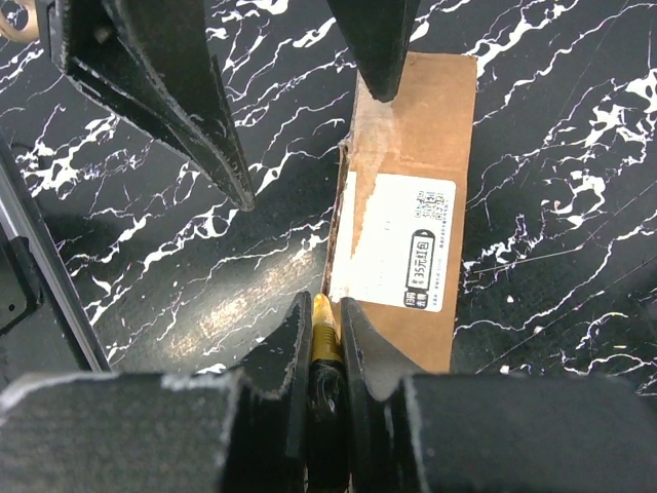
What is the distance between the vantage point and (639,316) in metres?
0.268

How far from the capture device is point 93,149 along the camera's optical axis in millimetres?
366

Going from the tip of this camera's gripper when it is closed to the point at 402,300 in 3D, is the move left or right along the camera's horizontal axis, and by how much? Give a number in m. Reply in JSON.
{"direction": "right", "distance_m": 0.041}

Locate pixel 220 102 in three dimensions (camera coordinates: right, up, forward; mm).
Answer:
(-34, 46, 123)

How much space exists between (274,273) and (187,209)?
9.7cm

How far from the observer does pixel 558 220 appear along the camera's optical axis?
287mm

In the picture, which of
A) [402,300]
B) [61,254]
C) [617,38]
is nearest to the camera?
[402,300]

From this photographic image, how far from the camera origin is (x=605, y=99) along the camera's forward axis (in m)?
0.297

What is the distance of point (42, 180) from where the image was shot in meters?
0.370

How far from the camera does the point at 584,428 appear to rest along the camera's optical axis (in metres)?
0.031

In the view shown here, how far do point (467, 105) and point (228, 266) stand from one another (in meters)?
0.210

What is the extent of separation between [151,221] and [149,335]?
96 millimetres

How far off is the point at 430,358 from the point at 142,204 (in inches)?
10.75

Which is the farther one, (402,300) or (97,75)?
(402,300)

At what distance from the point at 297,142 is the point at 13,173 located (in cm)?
27.8

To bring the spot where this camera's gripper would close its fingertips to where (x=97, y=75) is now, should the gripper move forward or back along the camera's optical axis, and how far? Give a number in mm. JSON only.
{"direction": "back", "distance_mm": 19}

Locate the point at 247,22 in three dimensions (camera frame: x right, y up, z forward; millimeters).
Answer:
(-77, 208, 363)

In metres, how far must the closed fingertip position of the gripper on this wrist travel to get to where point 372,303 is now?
0.079

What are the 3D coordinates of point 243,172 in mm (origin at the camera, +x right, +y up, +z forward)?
(-33, 30, 152)

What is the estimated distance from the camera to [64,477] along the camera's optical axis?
1.15 inches

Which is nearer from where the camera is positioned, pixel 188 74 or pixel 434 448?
pixel 434 448

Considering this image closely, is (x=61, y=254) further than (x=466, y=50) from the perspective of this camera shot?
Yes

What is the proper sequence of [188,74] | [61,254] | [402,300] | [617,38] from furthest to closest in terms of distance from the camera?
[61,254]
[617,38]
[402,300]
[188,74]

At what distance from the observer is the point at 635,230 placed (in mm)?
277

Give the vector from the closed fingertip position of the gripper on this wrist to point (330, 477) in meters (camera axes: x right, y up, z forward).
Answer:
(0.001, -0.034, -0.056)

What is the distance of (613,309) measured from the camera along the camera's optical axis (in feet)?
0.889

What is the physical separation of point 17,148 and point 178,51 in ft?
1.283
